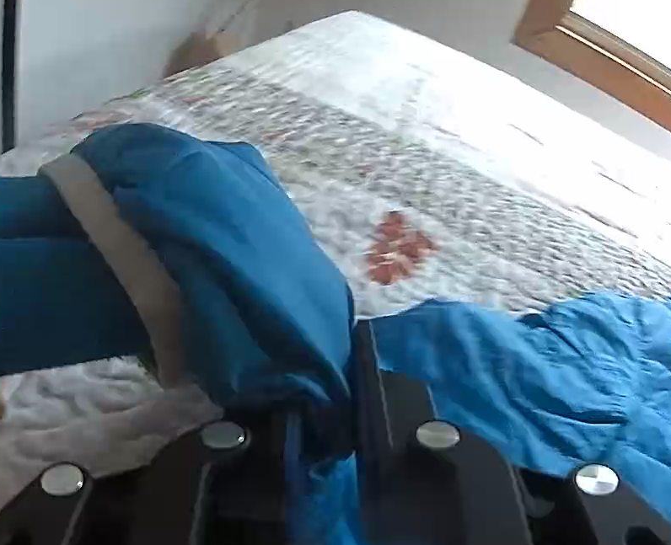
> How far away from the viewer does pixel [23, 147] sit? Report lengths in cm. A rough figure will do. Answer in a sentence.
The range from the camera to pixel [23, 147] is 38 centimetres.
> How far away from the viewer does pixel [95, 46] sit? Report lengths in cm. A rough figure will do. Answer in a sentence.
The range from the camera to pixel [95, 46] is 110 centimetres.
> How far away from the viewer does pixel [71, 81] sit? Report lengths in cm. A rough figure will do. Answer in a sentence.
The range from the camera to pixel [71, 81] is 109 centimetres.
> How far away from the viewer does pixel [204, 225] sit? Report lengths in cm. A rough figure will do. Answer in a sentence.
The range from the camera to pixel [204, 225] is 10 centimetres.
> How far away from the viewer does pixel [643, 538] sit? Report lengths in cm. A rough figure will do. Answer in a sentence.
The range from the camera to pixel [643, 538] is 5 centimetres.
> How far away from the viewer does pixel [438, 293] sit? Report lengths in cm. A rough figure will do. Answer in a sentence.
The range from the camera to pixel [438, 293] is 42 centimetres.
